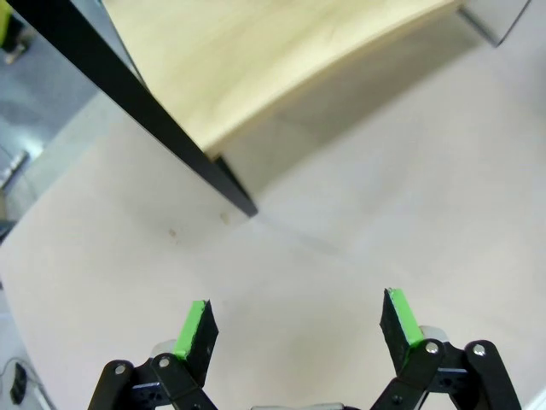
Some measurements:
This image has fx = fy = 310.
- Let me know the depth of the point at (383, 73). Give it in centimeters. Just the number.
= 31.8
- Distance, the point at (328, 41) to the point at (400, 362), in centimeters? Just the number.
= 15.9
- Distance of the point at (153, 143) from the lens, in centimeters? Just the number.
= 33.8
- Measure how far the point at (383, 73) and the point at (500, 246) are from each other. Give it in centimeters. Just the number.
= 23.4
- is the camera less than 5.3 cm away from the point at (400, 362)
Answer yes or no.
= no
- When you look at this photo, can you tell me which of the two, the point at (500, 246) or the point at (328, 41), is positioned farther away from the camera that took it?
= point at (500, 246)
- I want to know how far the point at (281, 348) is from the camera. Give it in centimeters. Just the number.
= 28.3
